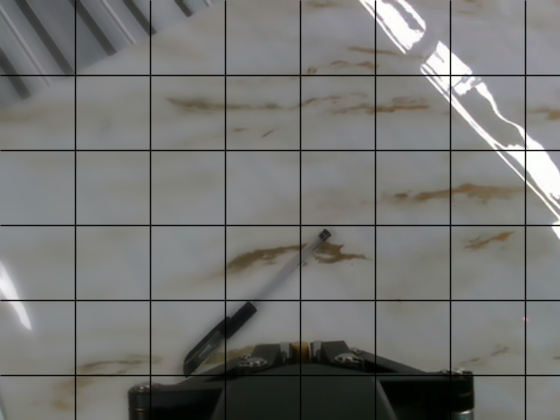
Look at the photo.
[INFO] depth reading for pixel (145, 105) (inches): 17.9
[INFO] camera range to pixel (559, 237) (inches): 16.9
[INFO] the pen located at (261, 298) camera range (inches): 15.6
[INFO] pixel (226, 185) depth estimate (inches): 16.9
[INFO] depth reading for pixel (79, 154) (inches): 17.0
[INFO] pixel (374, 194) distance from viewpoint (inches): 17.1
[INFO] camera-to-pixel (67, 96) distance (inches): 17.8
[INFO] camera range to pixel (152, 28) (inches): 19.1
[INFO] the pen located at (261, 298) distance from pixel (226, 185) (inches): 3.8
